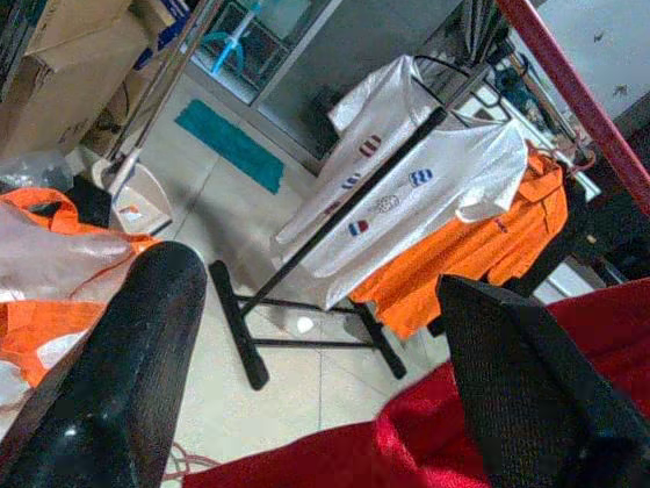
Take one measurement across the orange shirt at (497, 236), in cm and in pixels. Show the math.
Actual size ~ 62.9 cm
Endpoints: (384, 322), (563, 188)
Apparent size = sqrt((563 - 384)**2 + (322 - 188)**2) = 224 px
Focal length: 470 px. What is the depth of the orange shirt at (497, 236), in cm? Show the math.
Distance from the camera = focal length * actual size / apparent size = 470 * 62.9 / 224 = 132.0 cm
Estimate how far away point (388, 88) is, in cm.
102.3
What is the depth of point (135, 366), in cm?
6.4
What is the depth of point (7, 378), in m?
0.643
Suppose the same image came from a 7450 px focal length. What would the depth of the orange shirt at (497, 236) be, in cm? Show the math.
Distance from the camera = focal length * actual size / apparent size = 7450 * 62.9 / 224 = 2092.0 cm
